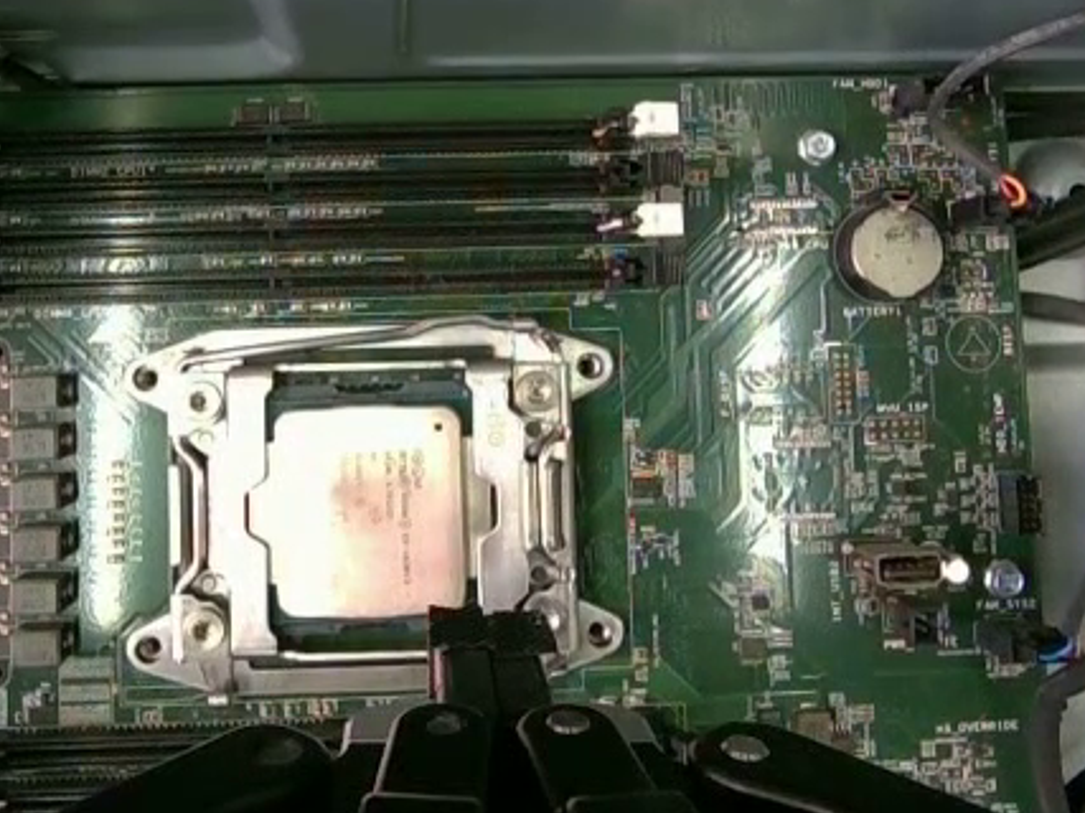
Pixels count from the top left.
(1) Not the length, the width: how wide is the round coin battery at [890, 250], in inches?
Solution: Around 0.9 inches across.
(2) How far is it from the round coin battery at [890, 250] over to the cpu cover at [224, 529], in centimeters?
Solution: That's roughly 15.1 centimeters.
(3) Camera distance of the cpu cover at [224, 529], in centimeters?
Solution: Around 20.4 centimeters.
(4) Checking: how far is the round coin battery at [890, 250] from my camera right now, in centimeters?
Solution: 21.3 centimeters, roughly.
